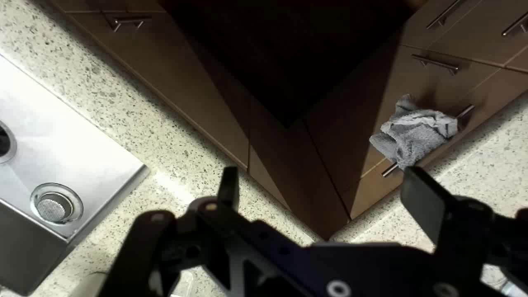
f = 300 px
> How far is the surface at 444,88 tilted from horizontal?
86°.
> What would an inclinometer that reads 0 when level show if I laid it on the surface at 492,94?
87°.
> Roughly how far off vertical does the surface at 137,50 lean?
2°.
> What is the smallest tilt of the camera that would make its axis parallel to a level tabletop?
66°.
